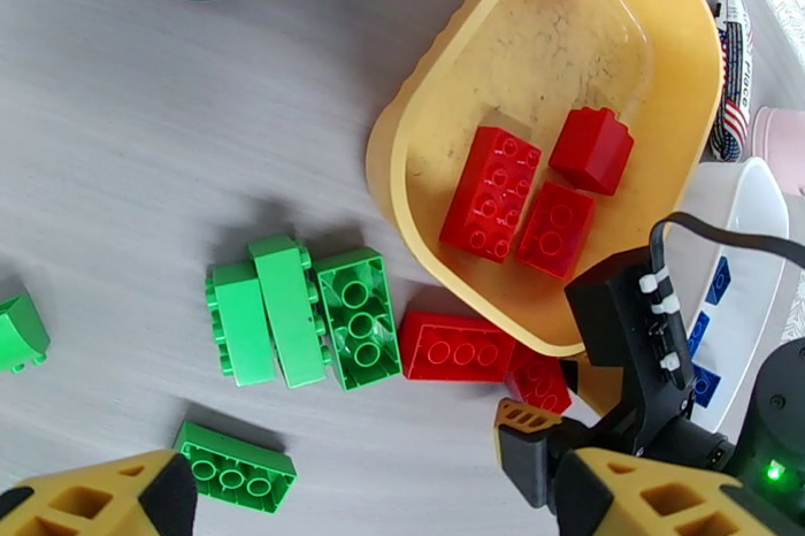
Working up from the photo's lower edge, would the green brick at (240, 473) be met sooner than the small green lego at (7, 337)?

Yes.

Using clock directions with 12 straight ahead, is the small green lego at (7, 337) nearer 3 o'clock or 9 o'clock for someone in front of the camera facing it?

3 o'clock.

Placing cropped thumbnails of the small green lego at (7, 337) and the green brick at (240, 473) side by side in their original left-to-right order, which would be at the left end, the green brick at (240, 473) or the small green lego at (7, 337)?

The small green lego.

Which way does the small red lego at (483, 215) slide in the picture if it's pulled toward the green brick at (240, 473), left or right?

Left.

